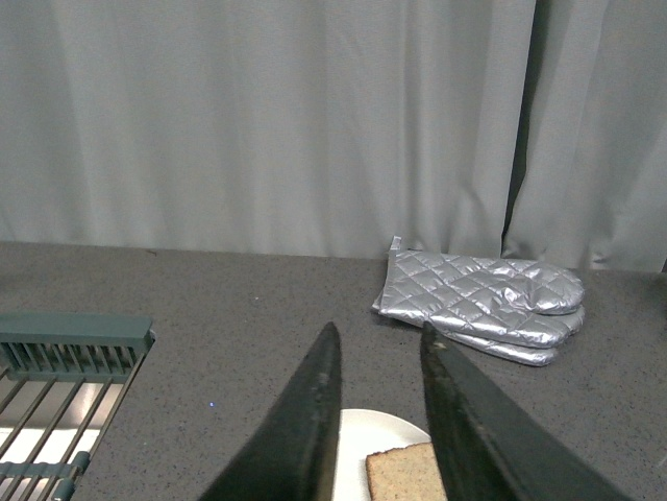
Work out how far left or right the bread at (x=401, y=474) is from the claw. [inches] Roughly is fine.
right: 2 in
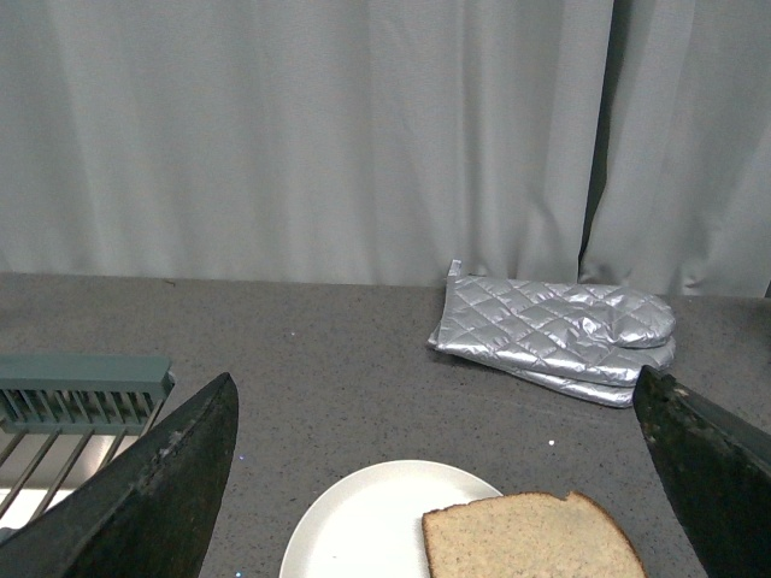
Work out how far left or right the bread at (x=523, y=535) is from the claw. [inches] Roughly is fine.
right: 3 in
